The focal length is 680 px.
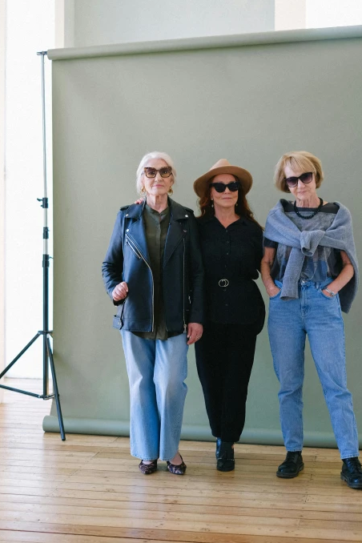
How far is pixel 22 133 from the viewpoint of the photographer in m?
5.63

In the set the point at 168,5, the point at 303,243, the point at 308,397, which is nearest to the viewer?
the point at 303,243

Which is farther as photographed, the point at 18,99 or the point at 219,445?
the point at 18,99

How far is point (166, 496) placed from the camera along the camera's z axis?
3.04 metres

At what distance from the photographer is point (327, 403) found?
321 centimetres

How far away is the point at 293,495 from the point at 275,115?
2.07 m

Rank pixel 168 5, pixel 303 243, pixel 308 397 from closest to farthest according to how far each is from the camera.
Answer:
pixel 303 243
pixel 308 397
pixel 168 5

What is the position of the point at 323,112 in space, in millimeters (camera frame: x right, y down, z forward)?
(794, -888, 3814)

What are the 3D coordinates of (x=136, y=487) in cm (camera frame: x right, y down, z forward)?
(-21, 101, 317)

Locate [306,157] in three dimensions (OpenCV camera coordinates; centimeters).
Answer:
(59, -53, 319)

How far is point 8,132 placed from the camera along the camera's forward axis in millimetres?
5648

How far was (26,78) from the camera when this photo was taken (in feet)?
18.5

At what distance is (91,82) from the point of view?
13.6 feet

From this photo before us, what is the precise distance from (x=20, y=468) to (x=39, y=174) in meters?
2.81

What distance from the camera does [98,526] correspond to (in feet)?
8.82

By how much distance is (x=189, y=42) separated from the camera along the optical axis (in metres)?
3.95

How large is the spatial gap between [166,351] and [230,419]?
479 millimetres

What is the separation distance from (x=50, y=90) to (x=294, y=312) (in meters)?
3.50

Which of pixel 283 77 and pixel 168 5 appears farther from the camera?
pixel 168 5

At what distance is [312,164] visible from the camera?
3.21 m

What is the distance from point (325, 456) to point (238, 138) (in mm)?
1841

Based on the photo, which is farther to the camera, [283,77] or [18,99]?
[18,99]

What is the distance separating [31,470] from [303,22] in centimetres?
353
